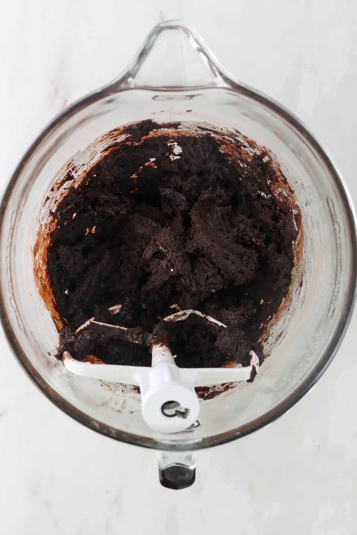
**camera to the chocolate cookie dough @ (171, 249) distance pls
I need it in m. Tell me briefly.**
Approximately 0.371 metres.

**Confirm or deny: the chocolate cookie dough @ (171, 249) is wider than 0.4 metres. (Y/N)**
N

